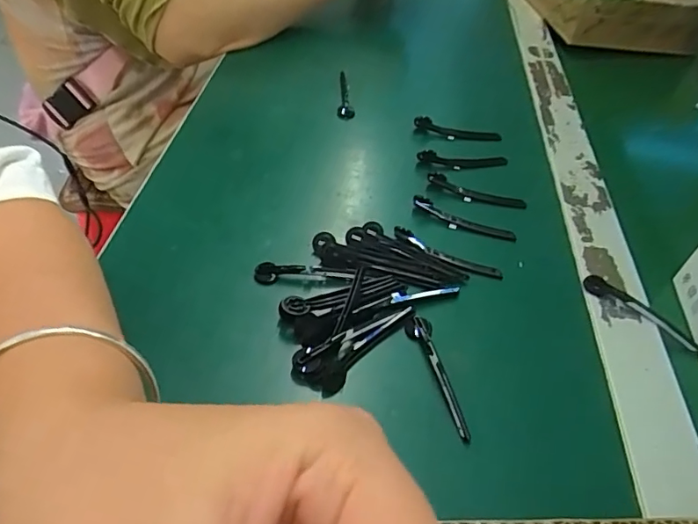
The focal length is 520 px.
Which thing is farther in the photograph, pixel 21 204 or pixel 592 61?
pixel 592 61

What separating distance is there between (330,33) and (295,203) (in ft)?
0.99

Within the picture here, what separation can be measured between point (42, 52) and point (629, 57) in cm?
69.0

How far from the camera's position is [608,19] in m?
0.56

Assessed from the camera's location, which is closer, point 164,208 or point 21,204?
point 21,204

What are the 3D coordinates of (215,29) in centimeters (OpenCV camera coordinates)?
(-12.1, -21.1, 47.7)

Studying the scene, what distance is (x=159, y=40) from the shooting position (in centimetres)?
48.4

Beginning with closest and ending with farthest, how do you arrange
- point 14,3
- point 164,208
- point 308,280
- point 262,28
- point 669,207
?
point 308,280, point 164,208, point 262,28, point 14,3, point 669,207

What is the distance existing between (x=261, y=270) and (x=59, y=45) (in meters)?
0.49

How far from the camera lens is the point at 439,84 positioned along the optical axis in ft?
2.29

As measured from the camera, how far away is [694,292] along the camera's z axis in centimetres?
32.9

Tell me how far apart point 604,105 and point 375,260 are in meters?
0.52

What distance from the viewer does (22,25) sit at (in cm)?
61.2

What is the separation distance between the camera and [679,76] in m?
0.63

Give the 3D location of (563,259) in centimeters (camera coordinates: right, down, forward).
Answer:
(14.1, -0.1, 34.4)

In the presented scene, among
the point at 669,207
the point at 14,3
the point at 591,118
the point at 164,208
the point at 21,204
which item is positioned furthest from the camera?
the point at 669,207

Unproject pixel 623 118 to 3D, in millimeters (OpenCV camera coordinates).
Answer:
(367, -192, 700)

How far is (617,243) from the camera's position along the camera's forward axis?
1.192 feet

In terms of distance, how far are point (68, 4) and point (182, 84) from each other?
0.16 meters

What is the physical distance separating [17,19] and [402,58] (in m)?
0.45

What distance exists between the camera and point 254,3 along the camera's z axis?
47.3 cm

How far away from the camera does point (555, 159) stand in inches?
17.13
